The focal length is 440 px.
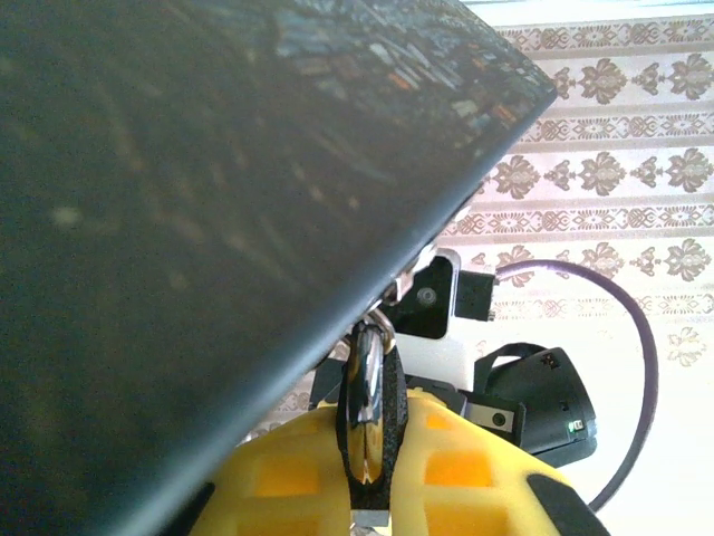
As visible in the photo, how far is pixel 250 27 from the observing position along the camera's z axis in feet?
0.237

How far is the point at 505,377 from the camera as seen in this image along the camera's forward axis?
0.266m

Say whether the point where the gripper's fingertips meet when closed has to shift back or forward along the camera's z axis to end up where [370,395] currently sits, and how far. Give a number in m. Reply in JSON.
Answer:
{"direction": "back", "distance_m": 0.018}

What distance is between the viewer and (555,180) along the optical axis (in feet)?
2.241

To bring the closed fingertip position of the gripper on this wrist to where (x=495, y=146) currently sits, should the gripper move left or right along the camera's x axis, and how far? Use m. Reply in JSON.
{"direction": "right", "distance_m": 0.025}

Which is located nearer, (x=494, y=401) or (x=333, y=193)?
(x=333, y=193)

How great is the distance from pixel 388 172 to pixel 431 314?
14.4cm

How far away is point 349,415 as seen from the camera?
76mm

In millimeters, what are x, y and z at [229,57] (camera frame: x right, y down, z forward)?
(-20, -33, 67)

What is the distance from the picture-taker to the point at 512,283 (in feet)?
2.291

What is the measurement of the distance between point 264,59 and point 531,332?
2.331ft

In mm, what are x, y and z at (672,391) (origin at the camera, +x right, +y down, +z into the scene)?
(507, 200, 700)

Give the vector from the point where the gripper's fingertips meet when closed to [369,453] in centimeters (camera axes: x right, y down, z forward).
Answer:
(0.0, -0.3, -2.0)

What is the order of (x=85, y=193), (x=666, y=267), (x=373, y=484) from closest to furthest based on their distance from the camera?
(x=85, y=193), (x=373, y=484), (x=666, y=267)

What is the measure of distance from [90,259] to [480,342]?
70.7 centimetres

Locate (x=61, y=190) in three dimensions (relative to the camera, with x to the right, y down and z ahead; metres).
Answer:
(-0.034, -0.009, 0.049)

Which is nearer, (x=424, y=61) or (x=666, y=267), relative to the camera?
(x=424, y=61)

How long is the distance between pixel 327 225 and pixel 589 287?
737mm

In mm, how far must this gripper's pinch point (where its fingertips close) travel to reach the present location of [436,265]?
119

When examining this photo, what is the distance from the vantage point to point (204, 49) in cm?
6.6

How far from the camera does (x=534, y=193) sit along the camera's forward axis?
0.686 m

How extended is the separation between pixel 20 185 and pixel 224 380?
3.2 centimetres

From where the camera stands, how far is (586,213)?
2.249 feet

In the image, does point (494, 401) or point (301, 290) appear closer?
point (301, 290)

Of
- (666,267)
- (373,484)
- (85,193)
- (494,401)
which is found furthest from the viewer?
(666,267)

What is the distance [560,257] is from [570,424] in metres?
0.494

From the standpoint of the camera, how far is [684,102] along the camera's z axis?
0.670 m
